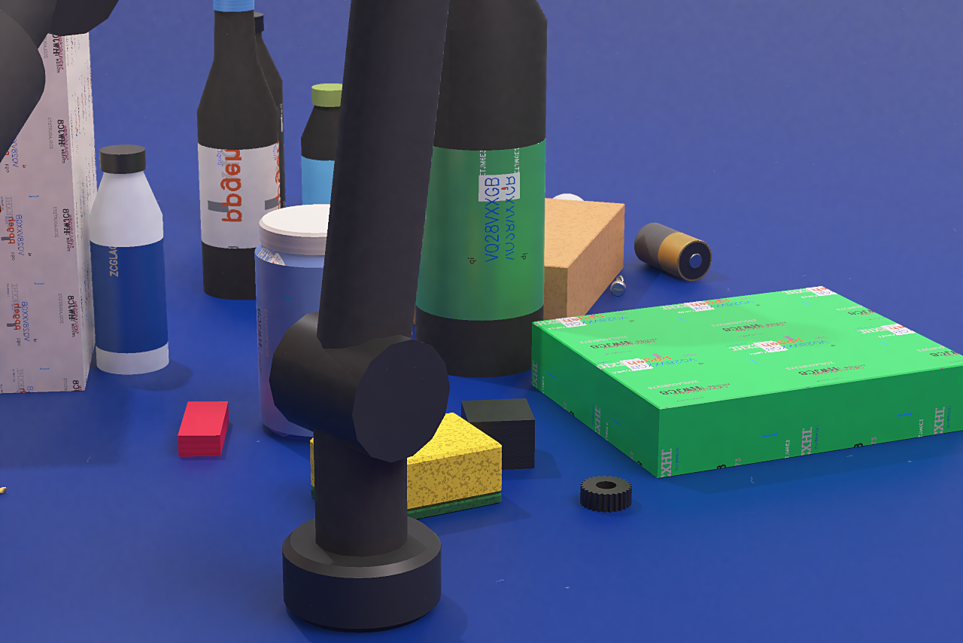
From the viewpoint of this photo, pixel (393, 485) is 1.02 meters away.
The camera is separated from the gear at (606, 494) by 1.17 meters.
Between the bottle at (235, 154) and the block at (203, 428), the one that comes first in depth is the block.
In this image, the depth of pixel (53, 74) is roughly 1.30 meters.
